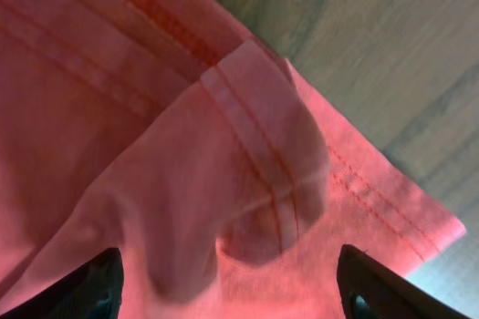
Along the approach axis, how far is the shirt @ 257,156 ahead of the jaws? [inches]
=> 0.6 in
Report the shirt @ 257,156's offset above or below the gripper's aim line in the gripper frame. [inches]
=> up 1.3 in
